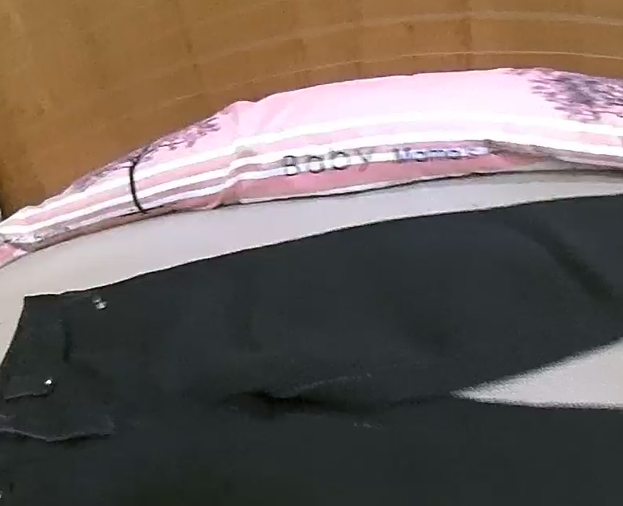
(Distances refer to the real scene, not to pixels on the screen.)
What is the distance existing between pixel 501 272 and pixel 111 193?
46.4cm

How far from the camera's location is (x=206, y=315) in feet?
1.321

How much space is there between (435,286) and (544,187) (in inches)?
7.79

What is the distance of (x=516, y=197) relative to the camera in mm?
458

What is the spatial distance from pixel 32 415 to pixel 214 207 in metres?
0.318

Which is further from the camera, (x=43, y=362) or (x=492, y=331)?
(x=43, y=362)

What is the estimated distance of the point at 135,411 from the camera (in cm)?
31.3

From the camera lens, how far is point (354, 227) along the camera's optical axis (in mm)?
461

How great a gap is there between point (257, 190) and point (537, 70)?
0.355m

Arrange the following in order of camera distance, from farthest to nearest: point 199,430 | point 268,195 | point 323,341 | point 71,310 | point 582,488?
point 268,195
point 71,310
point 323,341
point 199,430
point 582,488

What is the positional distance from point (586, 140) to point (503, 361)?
29.6 centimetres

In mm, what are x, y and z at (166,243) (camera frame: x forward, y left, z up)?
(534, 161, 15)

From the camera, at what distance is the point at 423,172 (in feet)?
1.636

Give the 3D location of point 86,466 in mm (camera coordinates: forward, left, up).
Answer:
(274, 151, -130)

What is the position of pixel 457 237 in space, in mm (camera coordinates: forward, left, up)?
(418, -126, 17)

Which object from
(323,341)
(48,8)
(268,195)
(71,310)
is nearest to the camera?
(323,341)

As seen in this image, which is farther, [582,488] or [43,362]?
[43,362]

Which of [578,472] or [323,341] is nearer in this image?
[578,472]

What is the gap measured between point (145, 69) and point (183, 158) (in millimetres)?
242

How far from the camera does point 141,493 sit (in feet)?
0.831

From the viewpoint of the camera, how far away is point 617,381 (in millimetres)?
251

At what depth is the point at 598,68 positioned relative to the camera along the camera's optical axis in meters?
0.548

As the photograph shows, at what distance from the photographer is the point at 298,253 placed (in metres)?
0.447
